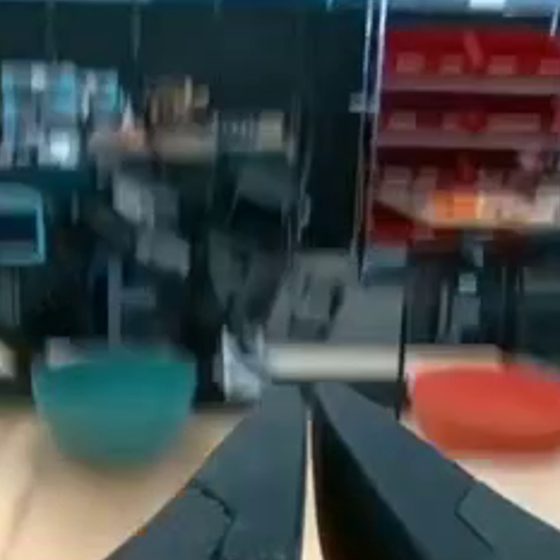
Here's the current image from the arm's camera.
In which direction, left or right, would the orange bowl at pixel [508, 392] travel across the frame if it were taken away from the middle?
right
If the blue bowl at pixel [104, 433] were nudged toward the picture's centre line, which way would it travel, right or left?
right
